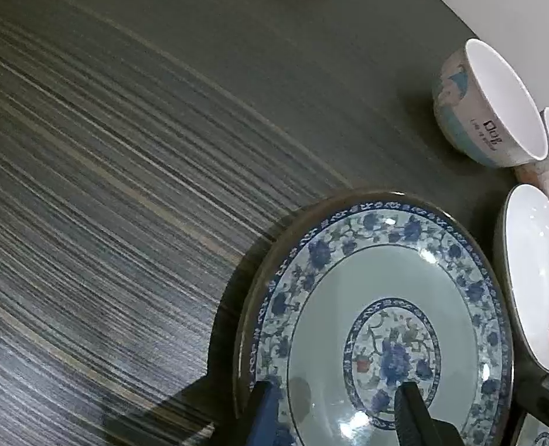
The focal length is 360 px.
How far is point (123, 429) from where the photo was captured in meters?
0.121

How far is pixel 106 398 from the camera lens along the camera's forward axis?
0.123 meters

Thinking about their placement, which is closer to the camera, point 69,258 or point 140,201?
point 69,258

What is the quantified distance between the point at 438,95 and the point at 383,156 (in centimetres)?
7.6

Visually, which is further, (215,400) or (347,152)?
(347,152)

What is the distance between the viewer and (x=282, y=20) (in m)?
0.231

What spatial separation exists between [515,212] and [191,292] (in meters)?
0.268

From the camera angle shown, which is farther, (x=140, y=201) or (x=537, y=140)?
(x=537, y=140)

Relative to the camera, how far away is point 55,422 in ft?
0.361

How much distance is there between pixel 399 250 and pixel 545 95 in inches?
16.89

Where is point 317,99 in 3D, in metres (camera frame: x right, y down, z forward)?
(0.024, -0.079, 0.219)

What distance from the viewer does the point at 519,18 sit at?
0.341 meters

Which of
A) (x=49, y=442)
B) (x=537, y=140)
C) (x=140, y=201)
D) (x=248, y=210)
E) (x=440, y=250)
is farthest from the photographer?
(x=537, y=140)

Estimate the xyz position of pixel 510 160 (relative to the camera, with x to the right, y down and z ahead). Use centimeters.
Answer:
(17.2, -5.5, 22.8)

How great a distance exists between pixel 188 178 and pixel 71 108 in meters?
0.074

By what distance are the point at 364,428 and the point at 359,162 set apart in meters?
0.152

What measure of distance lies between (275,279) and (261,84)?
12.0cm

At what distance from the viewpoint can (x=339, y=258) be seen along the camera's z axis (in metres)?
0.175

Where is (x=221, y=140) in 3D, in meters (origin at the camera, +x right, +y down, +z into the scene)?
(-0.028, -0.042, 0.181)

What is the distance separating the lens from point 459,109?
22.6cm

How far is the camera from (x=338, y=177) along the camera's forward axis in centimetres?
20.6

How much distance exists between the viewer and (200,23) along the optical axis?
20.1 centimetres

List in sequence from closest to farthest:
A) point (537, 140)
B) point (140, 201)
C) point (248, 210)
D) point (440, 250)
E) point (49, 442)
point (49, 442)
point (140, 201)
point (248, 210)
point (440, 250)
point (537, 140)
